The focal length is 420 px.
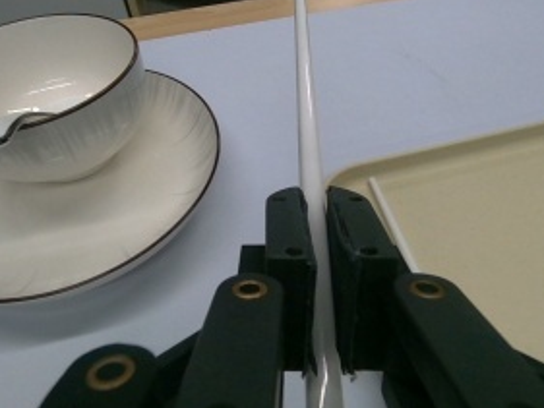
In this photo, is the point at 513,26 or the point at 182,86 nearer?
the point at 182,86

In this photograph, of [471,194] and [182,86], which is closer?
[471,194]

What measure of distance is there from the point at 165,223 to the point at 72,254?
0.051 m

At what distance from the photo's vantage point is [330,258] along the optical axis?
0.311 ft

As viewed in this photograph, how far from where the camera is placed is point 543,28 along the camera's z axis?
363mm

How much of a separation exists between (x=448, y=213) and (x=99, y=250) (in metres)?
0.191

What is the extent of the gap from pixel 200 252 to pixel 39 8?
4.193 feet

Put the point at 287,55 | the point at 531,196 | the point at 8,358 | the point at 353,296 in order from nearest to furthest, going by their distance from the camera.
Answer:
the point at 353,296 → the point at 8,358 → the point at 531,196 → the point at 287,55

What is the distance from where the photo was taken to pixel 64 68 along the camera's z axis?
0.877 ft

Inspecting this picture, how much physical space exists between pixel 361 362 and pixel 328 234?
29 millimetres

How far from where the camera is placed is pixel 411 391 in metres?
0.069

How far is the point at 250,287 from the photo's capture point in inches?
2.85

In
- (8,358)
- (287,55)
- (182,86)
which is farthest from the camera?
(287,55)

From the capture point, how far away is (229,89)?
0.321 meters

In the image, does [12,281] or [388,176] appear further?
[388,176]

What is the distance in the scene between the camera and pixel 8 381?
18.7 centimetres

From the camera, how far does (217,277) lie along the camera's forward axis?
217mm

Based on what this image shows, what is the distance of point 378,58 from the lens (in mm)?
341

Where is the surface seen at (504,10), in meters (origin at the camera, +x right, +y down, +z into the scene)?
(0.216, -0.180, 0.386)

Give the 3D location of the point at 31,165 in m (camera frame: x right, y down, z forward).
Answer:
(-0.118, -0.019, 0.206)

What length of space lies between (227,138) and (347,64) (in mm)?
125

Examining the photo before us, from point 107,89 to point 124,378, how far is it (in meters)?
0.179

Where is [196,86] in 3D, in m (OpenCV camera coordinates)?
(-0.059, -0.092, 0.326)
